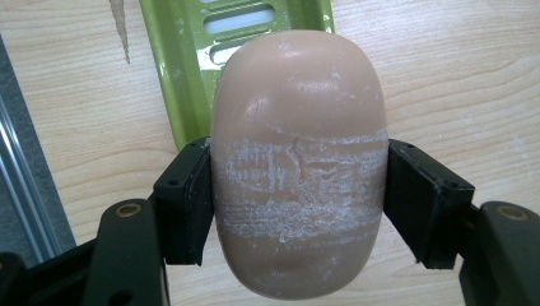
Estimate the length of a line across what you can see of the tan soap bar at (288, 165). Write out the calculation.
Actual size ≈ 4.9 cm
Opposite edges: (212, 165), (385, 165)
Size in the image = 385 - 212 = 173 px
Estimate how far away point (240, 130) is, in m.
0.068
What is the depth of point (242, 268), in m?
0.079
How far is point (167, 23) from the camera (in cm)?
14.6
